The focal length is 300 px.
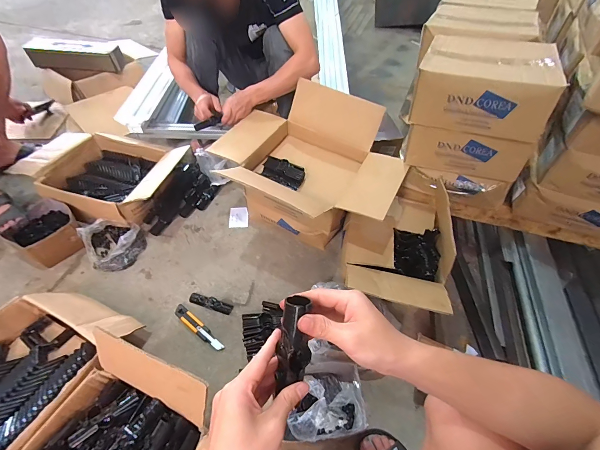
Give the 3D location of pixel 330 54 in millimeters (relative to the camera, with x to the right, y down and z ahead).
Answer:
(154, -821, 1514)

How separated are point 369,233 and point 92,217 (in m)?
0.904

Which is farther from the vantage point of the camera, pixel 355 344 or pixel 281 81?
pixel 281 81

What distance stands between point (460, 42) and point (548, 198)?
0.486 m

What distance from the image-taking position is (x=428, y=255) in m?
0.877

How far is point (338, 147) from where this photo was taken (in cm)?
101.4

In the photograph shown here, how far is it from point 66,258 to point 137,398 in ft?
1.974

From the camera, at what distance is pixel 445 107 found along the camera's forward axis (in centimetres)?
74.0

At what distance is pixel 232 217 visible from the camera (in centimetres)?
112.7

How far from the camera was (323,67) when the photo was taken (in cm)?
144.3

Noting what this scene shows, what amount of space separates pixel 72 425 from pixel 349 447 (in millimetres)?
593

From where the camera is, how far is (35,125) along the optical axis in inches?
57.73

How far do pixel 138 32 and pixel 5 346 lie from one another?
81.13 inches

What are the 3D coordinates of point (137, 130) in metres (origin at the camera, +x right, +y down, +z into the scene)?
(-0.608, -0.351, 1.213)

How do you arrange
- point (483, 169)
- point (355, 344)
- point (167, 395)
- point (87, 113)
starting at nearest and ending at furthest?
1. point (355, 344)
2. point (167, 395)
3. point (483, 169)
4. point (87, 113)

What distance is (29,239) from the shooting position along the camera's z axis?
41.29 inches

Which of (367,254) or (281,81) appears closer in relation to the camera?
(367,254)

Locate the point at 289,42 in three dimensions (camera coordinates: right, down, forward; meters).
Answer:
(-0.030, -0.584, 1.017)

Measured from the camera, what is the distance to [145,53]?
1.722 metres

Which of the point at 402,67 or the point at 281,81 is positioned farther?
the point at 402,67

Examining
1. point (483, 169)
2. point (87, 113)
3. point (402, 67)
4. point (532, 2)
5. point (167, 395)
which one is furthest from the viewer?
point (402, 67)

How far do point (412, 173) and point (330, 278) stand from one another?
420 millimetres

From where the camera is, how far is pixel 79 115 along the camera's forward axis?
1436 mm
